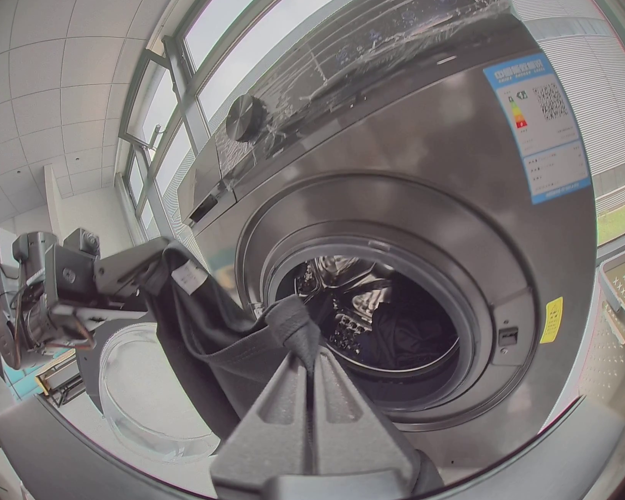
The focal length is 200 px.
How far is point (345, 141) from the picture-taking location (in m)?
0.165

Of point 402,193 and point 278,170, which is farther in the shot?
point 278,170

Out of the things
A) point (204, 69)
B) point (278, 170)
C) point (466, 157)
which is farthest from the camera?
point (204, 69)

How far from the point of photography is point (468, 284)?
16.1cm

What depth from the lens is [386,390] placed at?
0.313m

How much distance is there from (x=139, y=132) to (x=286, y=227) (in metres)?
3.024

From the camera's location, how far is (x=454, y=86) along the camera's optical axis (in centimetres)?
10.2

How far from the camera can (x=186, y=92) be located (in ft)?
3.694

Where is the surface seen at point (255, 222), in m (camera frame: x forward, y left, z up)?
(0.274, 0.082, 0.038)

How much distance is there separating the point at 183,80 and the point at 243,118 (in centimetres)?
179.2

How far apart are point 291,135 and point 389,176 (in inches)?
4.19

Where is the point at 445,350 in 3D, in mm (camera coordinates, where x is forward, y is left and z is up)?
(279, -225, -170)

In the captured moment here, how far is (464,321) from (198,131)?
1.737 m

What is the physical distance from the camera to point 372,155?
0.524 ft

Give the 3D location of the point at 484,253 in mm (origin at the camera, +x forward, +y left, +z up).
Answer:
(142, -151, -4)

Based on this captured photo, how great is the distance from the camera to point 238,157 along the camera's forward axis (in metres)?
0.231

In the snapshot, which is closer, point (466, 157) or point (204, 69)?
point (466, 157)

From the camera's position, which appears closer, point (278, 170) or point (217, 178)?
point (278, 170)

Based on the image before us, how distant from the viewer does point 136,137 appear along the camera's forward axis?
176.2 centimetres

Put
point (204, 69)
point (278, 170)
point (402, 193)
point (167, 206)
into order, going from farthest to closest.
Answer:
1. point (167, 206)
2. point (204, 69)
3. point (278, 170)
4. point (402, 193)

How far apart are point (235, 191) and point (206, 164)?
8.9 centimetres

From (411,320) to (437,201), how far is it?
0.937ft

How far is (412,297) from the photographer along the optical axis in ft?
1.270
